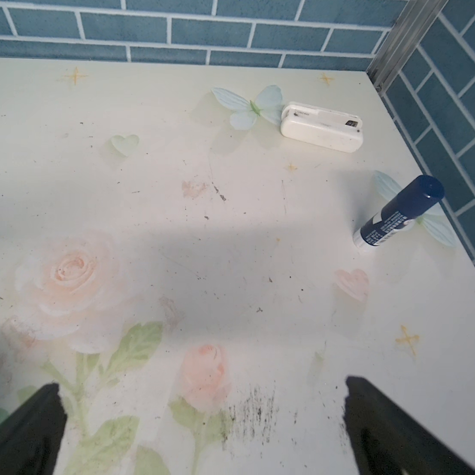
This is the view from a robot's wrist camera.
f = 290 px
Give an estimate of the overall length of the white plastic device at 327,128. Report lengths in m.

0.105 m

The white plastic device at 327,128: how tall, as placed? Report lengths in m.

0.029 m

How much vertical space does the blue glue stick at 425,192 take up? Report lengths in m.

0.095 m

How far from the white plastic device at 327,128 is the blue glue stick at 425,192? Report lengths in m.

0.156 m

